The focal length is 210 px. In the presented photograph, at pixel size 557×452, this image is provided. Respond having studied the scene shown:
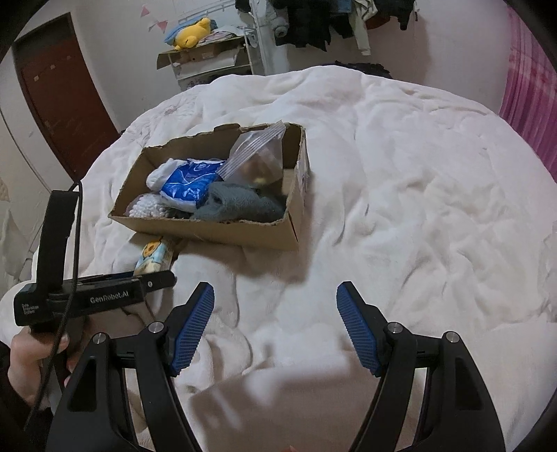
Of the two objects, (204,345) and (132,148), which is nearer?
(204,345)

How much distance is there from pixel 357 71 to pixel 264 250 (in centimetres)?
64.4

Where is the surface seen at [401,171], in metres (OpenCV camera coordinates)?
(0.190, -0.090, 0.276)

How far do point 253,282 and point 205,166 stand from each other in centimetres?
13.3

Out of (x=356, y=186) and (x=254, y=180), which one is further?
(x=356, y=186)

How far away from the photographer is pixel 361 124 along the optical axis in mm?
375

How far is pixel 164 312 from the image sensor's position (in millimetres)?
190

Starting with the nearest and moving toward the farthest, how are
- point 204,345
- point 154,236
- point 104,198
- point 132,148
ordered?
point 204,345 → point 154,236 → point 104,198 → point 132,148

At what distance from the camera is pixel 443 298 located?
0.575 ft

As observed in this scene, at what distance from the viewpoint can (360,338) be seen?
0.259 ft

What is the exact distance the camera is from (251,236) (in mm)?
185

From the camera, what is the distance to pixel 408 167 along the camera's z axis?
0.921 ft

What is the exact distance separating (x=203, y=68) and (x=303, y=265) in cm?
189.5

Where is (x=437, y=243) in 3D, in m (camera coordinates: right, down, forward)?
(0.195, 0.015, 0.205)

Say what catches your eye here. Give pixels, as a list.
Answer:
- thin black cable (75,243)

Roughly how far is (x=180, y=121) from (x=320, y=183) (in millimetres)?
497

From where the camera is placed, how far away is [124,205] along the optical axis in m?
0.234

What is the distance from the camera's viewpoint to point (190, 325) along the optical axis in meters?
0.079
